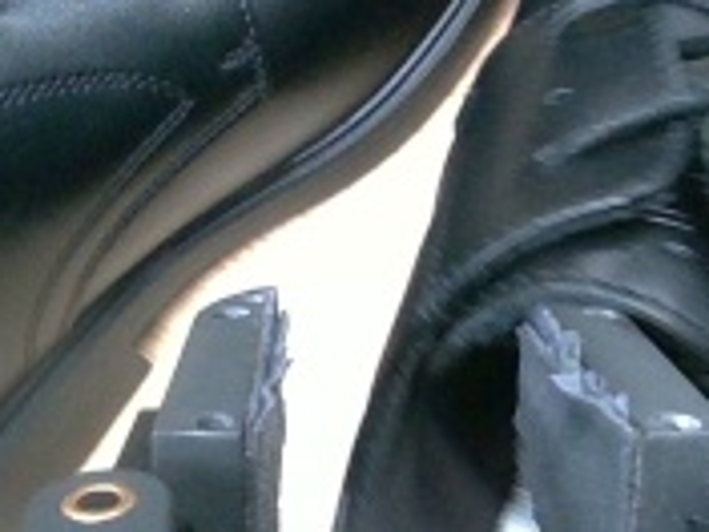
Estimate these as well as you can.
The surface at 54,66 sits 16.8 cm from the camera.
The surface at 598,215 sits 9.6 cm from the camera.
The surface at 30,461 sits 20.9 cm from the camera.
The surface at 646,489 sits 7.2 cm from the camera.
